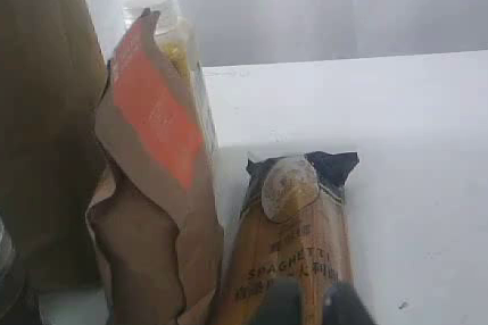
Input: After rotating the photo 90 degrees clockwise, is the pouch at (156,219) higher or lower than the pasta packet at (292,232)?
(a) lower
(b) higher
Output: b
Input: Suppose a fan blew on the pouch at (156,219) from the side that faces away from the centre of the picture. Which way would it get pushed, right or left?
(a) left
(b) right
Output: b
